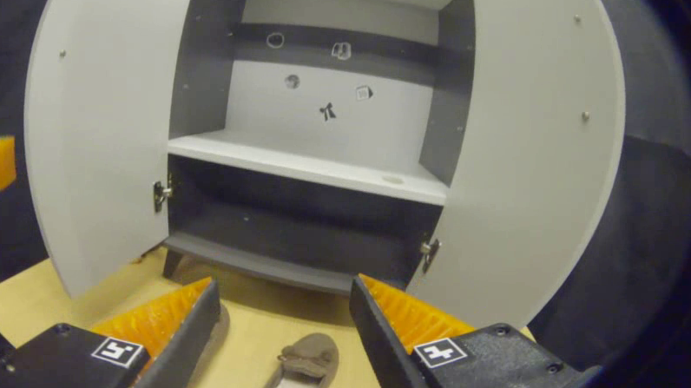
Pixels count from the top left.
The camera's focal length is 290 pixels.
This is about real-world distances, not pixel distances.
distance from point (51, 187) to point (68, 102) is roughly 10.8 cm
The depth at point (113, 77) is 21.6 cm.
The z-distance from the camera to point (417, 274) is 43.4 cm.
